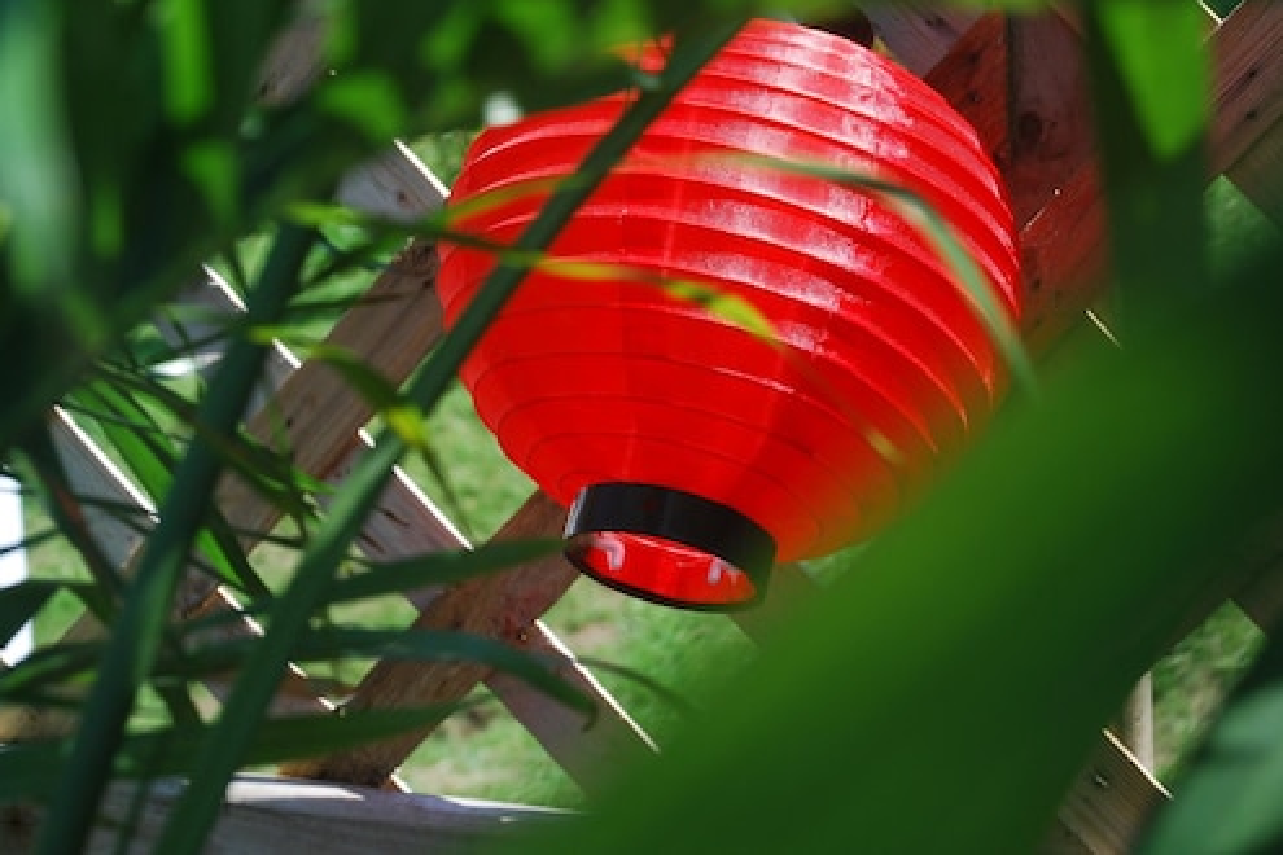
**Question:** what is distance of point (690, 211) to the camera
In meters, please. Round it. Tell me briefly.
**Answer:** Maybe 1.4 m.

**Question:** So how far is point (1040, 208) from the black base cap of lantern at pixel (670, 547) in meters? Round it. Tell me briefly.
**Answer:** Roughly 0.5 m.

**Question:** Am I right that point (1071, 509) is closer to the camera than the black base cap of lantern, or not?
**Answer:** Yes.

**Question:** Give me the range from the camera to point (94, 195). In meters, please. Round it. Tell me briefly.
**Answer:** About 0.8 m from the camera.

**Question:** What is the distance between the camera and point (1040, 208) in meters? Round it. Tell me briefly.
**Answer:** About 2.0 m.

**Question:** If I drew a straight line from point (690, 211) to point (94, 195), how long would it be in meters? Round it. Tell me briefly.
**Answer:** ~0.6 m

